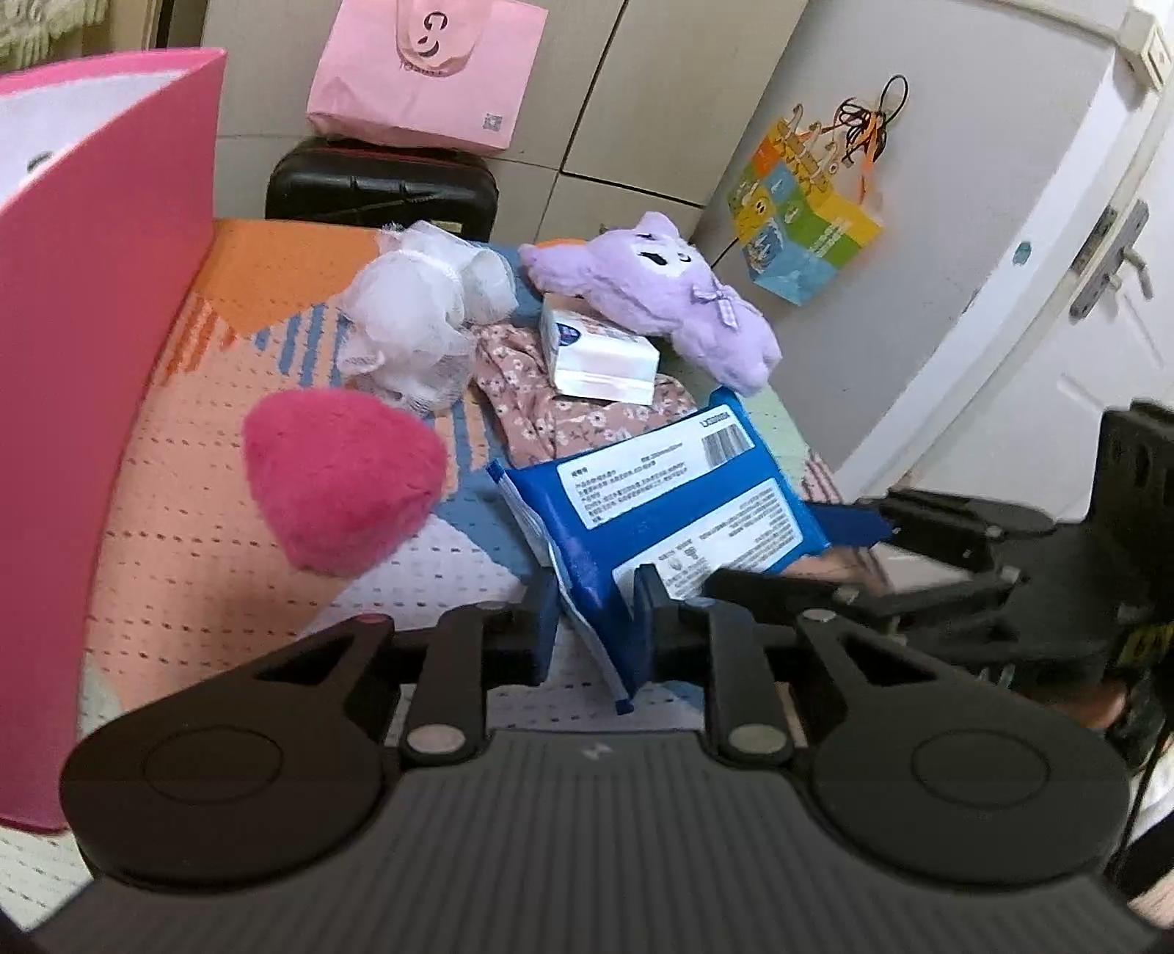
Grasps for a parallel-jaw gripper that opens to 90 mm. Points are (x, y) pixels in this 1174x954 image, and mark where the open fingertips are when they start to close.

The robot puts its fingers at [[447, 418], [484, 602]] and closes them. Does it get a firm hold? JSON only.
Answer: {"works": false, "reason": "slips"}

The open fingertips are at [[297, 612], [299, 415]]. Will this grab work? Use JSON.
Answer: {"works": true}

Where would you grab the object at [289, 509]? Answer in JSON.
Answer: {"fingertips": [[227, 490], [458, 489]]}

